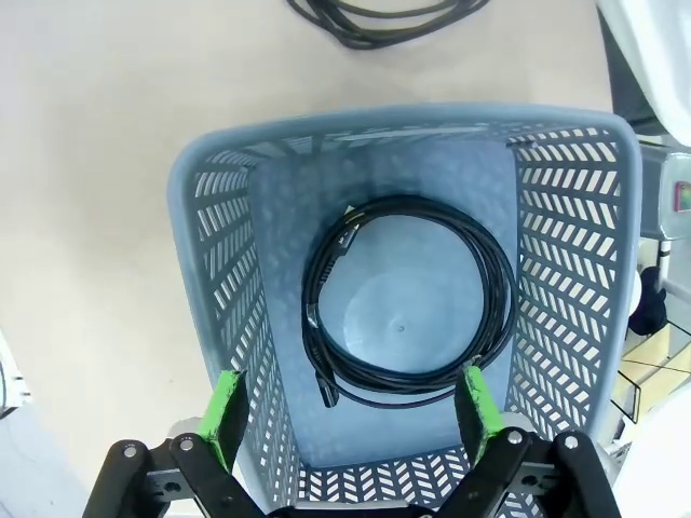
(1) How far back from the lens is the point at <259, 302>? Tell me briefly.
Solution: The z-distance from the camera to the point at <259, 302> is 26.3 cm.
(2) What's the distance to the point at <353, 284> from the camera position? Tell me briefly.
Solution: The distance between the lens and the point at <353, 284> is 28.9 cm.
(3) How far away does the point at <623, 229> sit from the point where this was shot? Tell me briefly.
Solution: The distance between the lens and the point at <623, 229> is 16.8 cm.
